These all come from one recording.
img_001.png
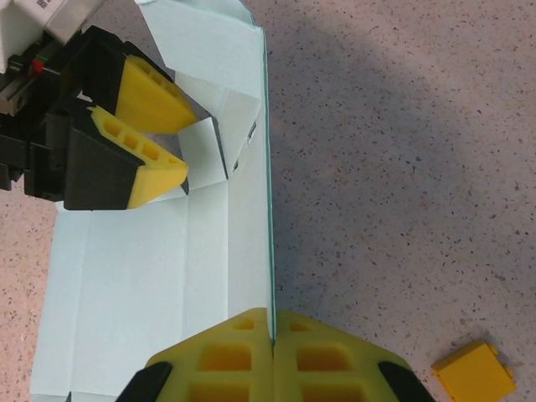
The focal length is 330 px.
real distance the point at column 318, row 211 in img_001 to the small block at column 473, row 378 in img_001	15.6 cm
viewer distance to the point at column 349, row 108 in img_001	29.3 cm
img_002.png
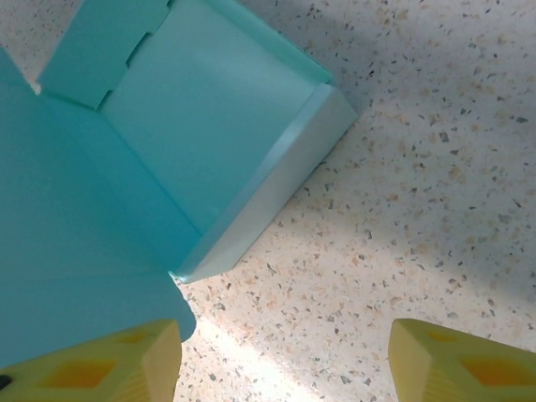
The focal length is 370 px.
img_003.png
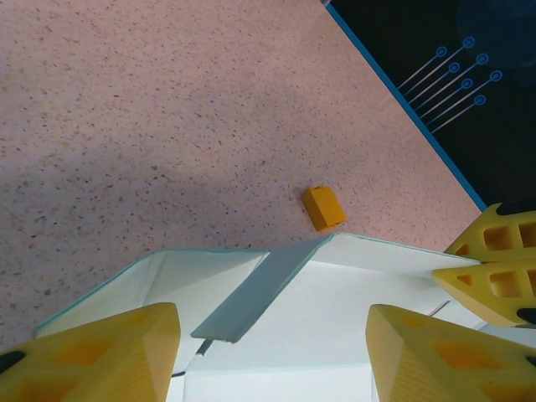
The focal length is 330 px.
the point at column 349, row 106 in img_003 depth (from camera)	47.8 cm
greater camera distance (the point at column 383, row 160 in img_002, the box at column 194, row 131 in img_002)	The box at column 194, row 131 in img_002
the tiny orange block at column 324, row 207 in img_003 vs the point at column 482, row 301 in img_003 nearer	The point at column 482, row 301 in img_003
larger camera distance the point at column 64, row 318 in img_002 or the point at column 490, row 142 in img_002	The point at column 490, row 142 in img_002
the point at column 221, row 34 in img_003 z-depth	38.5 cm
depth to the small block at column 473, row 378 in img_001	21.5 cm
